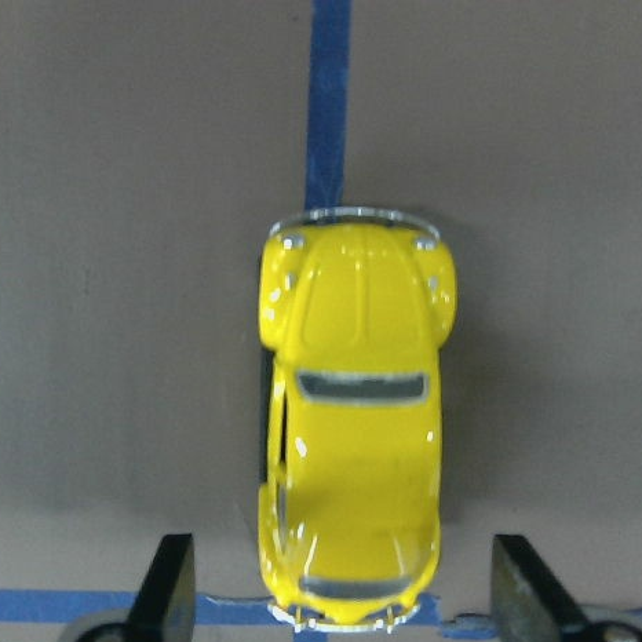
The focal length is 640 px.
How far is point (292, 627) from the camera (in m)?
0.186
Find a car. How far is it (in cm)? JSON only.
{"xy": [356, 427], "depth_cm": 13.9}
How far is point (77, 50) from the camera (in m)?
0.163
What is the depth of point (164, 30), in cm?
16.3
